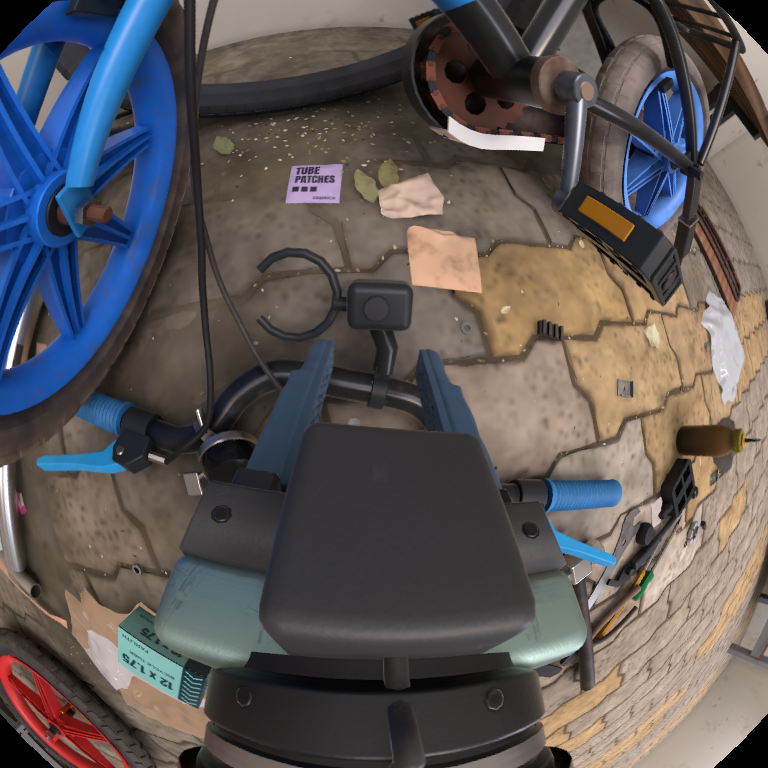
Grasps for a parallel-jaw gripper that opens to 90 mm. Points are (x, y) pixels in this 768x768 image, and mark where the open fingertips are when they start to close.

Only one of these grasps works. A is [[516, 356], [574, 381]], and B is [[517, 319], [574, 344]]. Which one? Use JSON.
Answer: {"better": "B", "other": "misses"}

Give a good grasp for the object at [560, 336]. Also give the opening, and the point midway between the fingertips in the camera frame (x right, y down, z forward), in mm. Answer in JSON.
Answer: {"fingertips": [[547, 349], [548, 313]], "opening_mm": 37, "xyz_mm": [157, -51, 260]}

